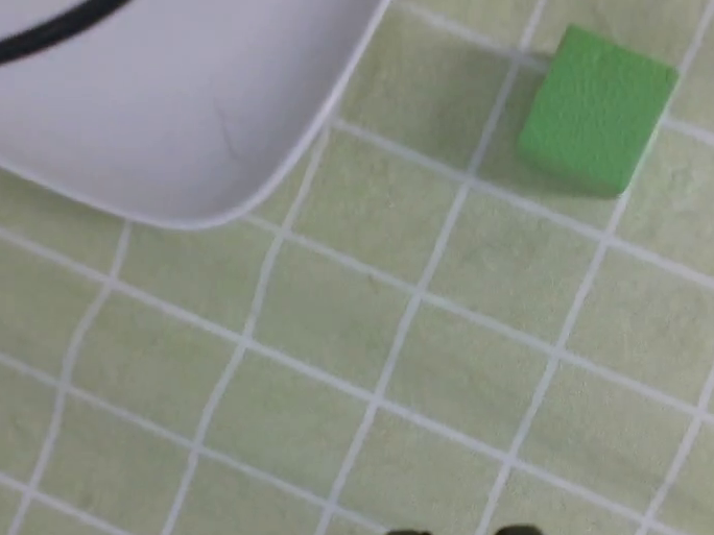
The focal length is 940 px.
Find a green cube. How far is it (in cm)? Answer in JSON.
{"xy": [604, 92], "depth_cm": 25.3}
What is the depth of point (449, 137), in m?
0.293
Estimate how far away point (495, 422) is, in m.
0.300
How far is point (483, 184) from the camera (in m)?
0.294
